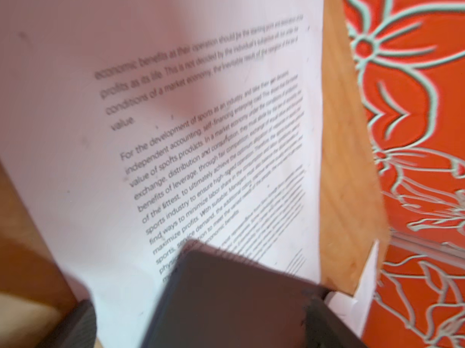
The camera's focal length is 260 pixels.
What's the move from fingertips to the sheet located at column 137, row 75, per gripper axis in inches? left by 0.8, up by 2.9, forward by 1.4
